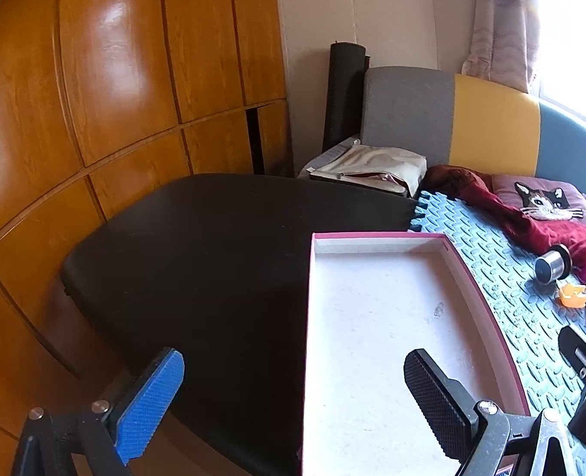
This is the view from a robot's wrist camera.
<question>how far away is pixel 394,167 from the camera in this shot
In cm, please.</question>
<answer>65.5</answer>
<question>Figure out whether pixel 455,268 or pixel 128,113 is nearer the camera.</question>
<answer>pixel 455,268</answer>
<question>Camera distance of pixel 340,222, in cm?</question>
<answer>44.8</answer>
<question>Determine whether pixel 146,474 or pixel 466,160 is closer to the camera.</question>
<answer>pixel 146,474</answer>
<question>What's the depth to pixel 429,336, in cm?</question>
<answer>22.5</answer>
